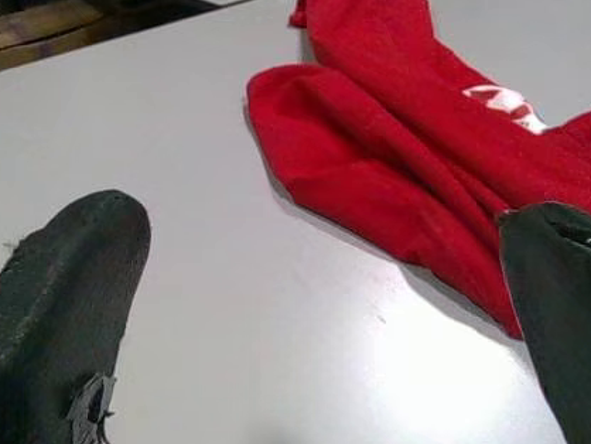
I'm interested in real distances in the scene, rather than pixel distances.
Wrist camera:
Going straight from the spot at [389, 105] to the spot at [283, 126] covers 74 millimeters.
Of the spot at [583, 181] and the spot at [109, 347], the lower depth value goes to the spot at [109, 347].
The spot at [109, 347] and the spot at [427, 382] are 175 millimeters apart.
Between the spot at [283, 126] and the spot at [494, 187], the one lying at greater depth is the spot at [283, 126].
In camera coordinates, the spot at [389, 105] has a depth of 375 millimeters.
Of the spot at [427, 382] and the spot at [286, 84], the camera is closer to the spot at [427, 382].
